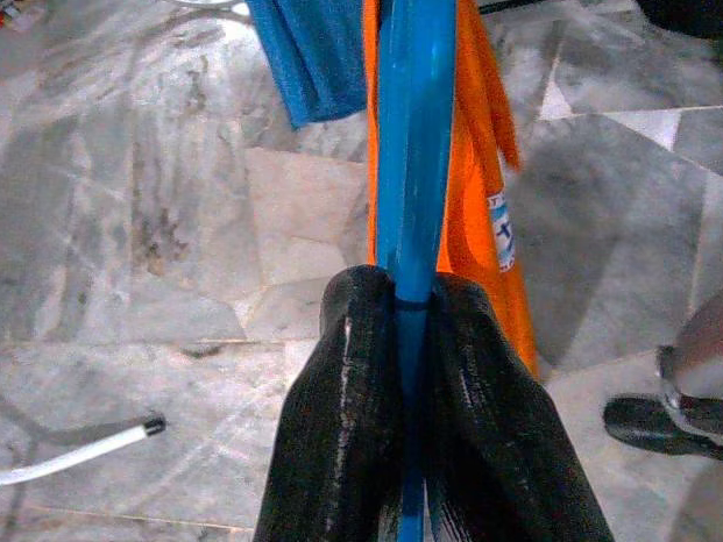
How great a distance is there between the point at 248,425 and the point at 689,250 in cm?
77.7

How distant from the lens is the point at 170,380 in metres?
0.876

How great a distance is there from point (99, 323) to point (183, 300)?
193 mm

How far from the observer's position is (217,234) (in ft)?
3.317

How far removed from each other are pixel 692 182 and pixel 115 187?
4.046 feet

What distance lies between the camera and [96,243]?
1097 millimetres

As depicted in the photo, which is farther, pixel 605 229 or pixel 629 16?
pixel 629 16

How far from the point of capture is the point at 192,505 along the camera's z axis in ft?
2.505

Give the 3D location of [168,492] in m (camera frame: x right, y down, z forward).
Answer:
(-0.318, 0.365, 0.783)

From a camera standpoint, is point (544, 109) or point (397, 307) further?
point (544, 109)

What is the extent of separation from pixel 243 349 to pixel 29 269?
0.634 m

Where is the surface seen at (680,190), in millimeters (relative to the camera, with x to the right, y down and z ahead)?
(551, -140, 805)

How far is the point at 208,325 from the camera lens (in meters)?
0.908

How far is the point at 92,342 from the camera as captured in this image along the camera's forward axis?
3.168 ft

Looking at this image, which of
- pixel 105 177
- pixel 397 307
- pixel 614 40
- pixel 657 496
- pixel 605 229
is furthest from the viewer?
pixel 105 177

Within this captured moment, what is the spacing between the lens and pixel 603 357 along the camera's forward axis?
2.322ft

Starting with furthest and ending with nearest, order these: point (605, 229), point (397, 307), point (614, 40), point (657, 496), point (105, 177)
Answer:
point (105, 177) → point (614, 40) → point (605, 229) → point (657, 496) → point (397, 307)

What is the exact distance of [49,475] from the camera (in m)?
0.856

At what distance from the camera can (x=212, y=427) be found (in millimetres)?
813

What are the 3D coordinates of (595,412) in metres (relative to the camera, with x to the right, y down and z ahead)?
(0.339, 0.205, 0.677)

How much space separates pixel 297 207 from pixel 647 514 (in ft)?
2.553

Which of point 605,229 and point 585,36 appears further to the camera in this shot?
point 585,36

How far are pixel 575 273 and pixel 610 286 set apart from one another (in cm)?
5.6
